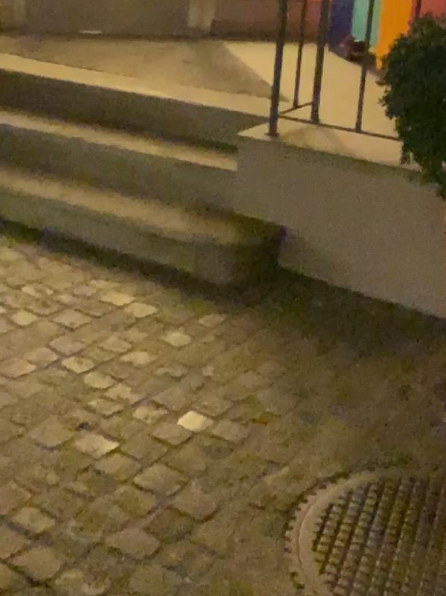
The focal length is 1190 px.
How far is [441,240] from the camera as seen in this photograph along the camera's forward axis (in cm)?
293

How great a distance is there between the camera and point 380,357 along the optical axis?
3304 millimetres

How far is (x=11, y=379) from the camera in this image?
2956 millimetres

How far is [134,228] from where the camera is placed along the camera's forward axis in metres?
3.82

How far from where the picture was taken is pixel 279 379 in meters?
3.11

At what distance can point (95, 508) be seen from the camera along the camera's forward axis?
2498 mm

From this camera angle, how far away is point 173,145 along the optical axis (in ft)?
13.7

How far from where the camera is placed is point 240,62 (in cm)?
490

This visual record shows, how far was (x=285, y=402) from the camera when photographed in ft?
9.86

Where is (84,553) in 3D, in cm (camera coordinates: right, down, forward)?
(-27, 49, 235)
